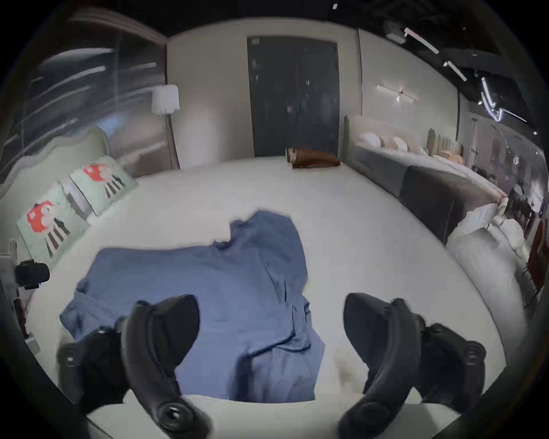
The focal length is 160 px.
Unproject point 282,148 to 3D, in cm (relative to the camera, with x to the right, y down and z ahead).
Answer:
(12.4, -119.2, 254.0)

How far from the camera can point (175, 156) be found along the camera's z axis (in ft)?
7.411

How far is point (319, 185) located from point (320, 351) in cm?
56.6

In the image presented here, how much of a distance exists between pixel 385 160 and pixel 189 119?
287.5 centimetres

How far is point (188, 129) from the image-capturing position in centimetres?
215.5

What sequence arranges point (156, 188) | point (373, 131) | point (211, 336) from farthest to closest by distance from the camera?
point (373, 131) → point (156, 188) → point (211, 336)

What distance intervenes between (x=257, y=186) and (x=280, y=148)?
2.182 metres

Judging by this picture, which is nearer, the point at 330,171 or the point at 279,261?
the point at 279,261

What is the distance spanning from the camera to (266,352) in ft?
0.559

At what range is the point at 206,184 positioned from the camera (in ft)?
2.335

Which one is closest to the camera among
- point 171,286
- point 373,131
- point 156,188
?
point 171,286

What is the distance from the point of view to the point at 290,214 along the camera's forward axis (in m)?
0.455

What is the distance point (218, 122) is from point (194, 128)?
1.379 ft

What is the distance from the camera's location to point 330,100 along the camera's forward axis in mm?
2082

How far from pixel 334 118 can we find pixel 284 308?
2.925 metres

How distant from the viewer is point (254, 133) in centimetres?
236.6

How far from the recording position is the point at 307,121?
2.298 m

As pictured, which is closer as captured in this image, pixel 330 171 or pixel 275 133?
pixel 330 171

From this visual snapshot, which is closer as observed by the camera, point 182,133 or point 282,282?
point 282,282

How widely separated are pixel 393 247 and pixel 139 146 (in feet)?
8.107

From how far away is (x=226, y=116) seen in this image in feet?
7.003

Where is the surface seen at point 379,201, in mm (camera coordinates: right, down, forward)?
(378, -69, 510)

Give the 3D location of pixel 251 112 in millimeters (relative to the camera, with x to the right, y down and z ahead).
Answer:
(-360, -1684, 2158)
